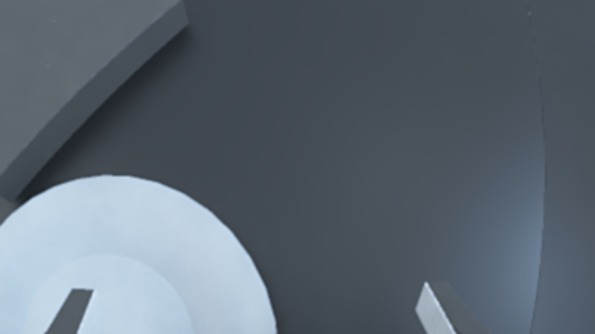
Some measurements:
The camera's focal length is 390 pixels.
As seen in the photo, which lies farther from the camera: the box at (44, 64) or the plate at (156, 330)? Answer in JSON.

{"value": "box"}

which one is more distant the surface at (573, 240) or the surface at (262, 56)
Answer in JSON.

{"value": "surface at (573, 240)"}

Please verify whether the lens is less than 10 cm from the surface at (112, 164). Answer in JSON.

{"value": false}

